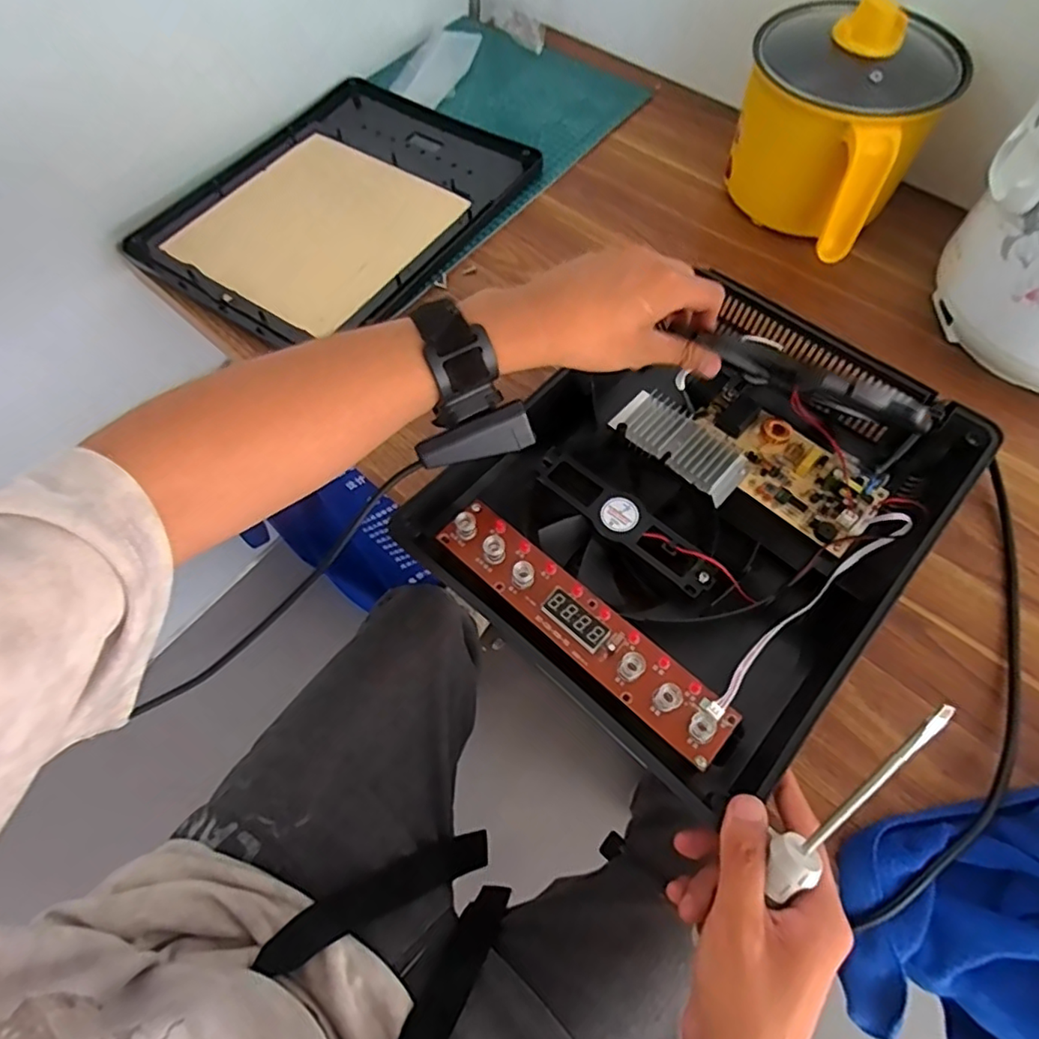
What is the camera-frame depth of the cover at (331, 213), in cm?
60.4
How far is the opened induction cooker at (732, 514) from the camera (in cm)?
41.1
